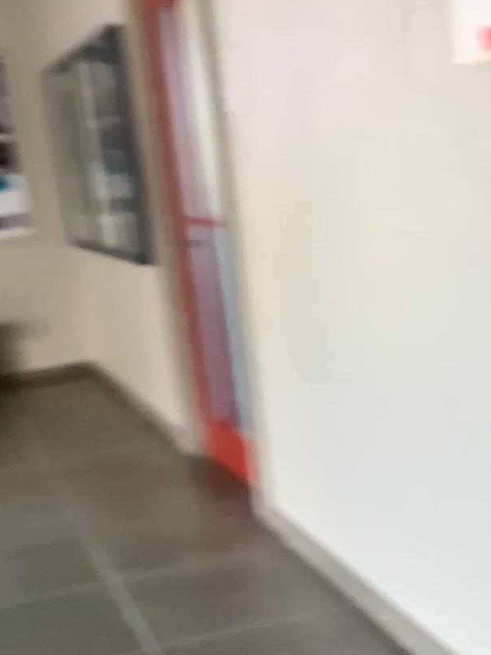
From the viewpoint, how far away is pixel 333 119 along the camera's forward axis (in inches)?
138

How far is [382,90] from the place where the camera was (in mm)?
3164

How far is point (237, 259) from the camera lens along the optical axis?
467 cm

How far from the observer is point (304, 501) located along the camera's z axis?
430 cm

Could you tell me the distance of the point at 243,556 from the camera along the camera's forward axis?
14.6 ft

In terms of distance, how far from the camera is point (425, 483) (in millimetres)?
3270
